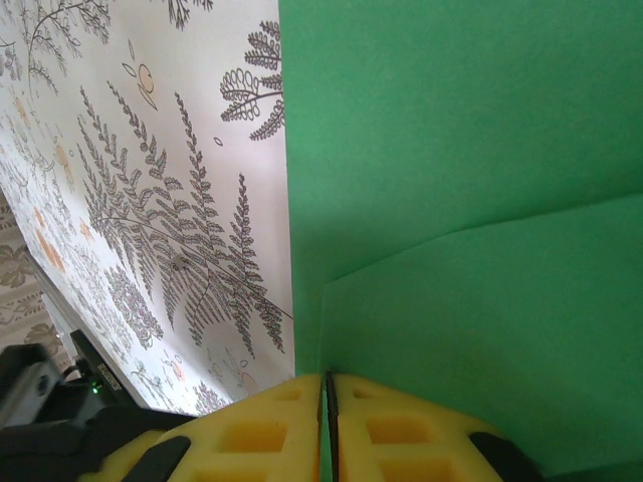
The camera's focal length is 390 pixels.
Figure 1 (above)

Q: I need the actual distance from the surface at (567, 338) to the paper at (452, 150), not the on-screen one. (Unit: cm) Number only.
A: 2.9
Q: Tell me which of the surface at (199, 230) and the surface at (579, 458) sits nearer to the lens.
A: surface at (579, 458)
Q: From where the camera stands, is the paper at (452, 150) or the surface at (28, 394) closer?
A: paper at (452, 150)
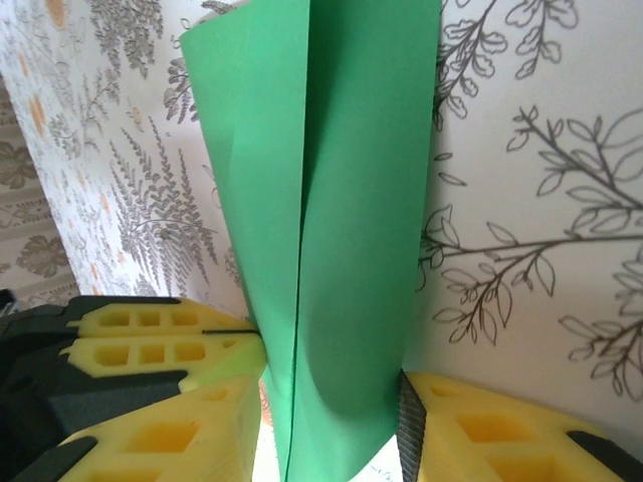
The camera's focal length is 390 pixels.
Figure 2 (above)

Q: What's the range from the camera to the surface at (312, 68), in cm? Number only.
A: 7.5
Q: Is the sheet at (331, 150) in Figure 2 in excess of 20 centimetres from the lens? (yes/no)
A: no
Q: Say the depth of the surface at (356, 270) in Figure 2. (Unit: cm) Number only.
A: 8.5
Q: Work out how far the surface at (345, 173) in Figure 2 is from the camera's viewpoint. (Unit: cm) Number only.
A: 7.8
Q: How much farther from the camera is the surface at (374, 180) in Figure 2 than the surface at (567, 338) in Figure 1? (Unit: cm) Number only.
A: 2.4
